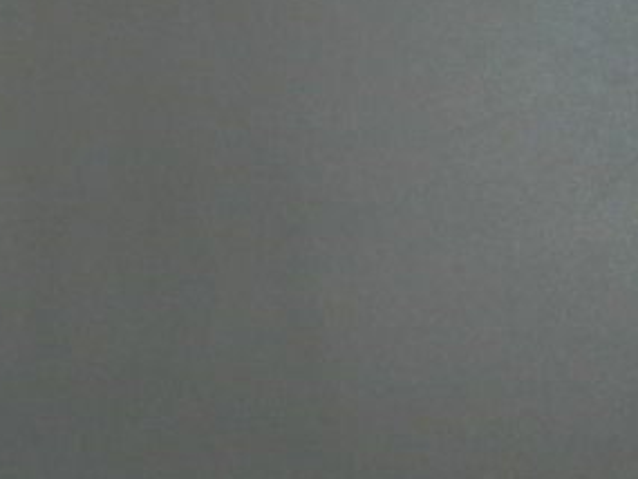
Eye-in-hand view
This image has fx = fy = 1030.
Prompt: Estimate depth: pixel (612, 283).
a. 273 mm
b. 1020 mm
c. 528 mm
d. 141 mm
Response: a

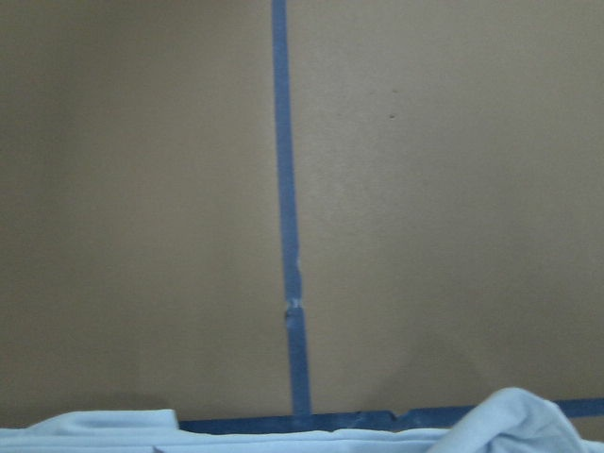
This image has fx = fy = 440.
Prompt: Estimate depth: pixel (149, 42).
a. 276 mm
b. 182 mm
Response: a

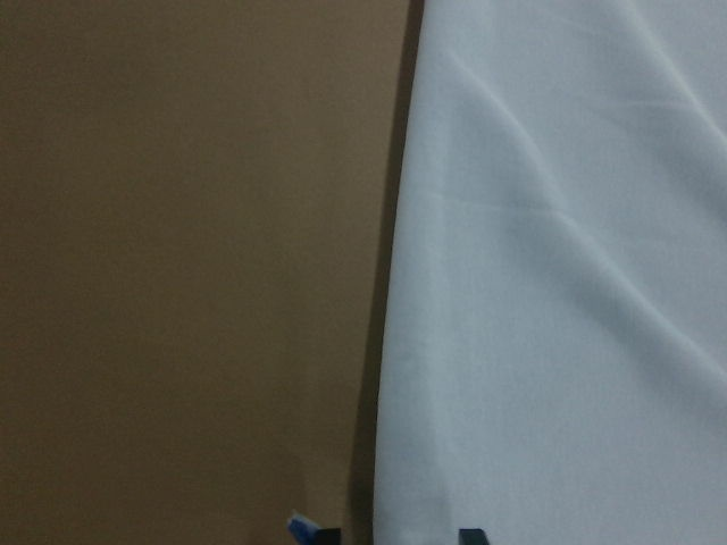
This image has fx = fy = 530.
Prompt: Estimate depth: pixel (351, 516).
a. 95 mm
b. 53 mm
c. 170 mm
d. 305 mm
Response: c

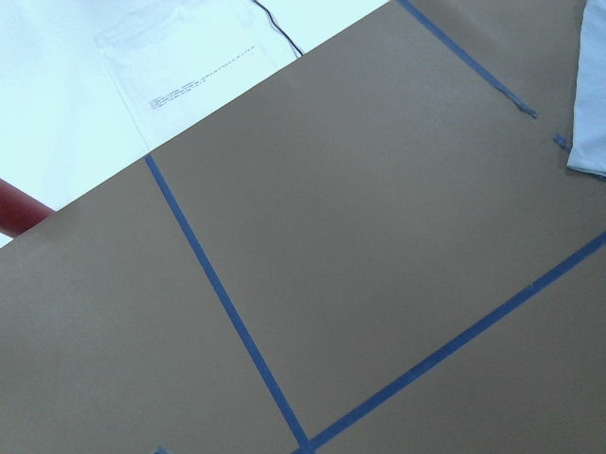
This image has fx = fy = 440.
Prompt: Estimate depth: pixel (465, 343).
a. 431 mm
b. 235 mm
Response: a

